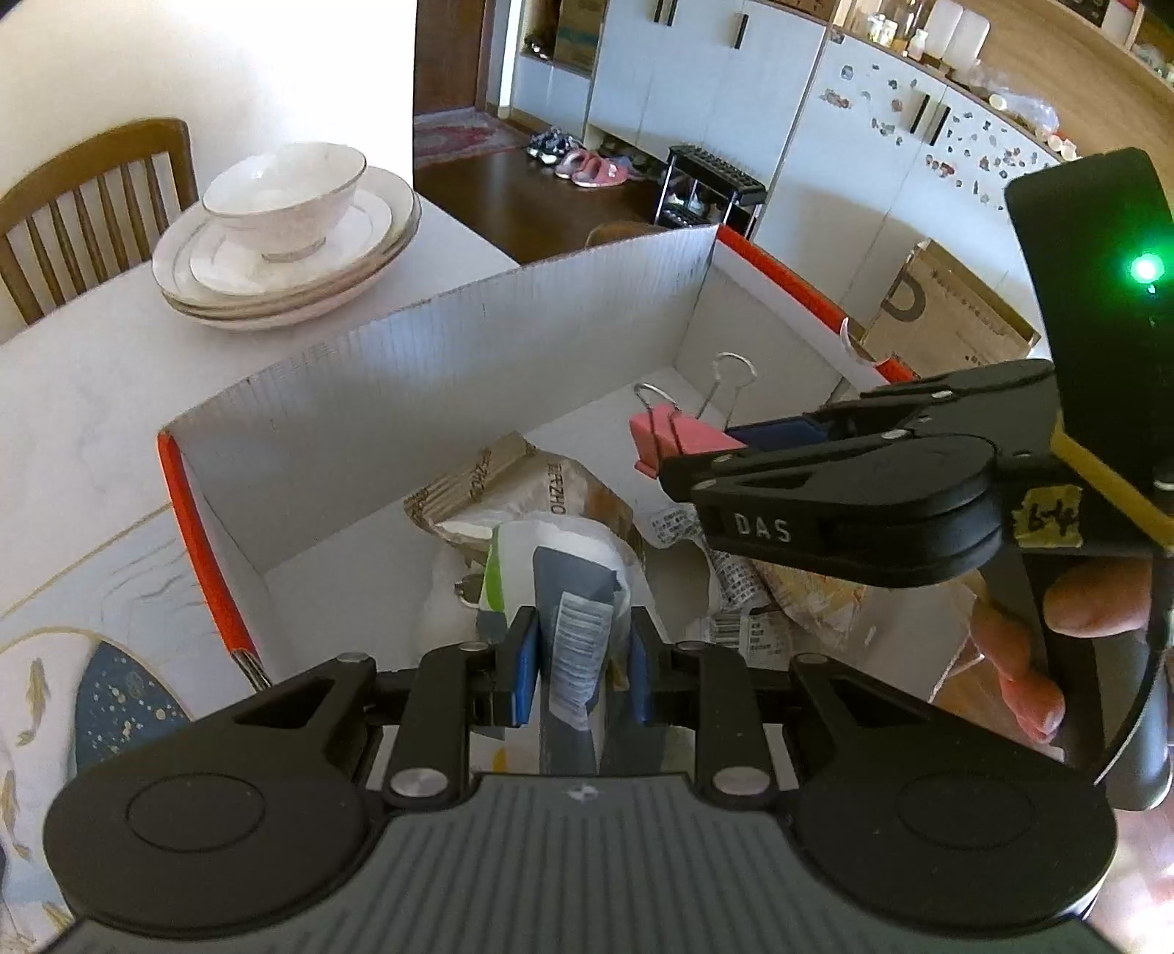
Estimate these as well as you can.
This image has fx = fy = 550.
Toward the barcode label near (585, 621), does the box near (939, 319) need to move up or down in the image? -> Down
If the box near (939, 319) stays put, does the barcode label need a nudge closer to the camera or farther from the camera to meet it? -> Farther
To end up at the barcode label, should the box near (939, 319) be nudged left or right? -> Left
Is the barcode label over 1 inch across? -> No
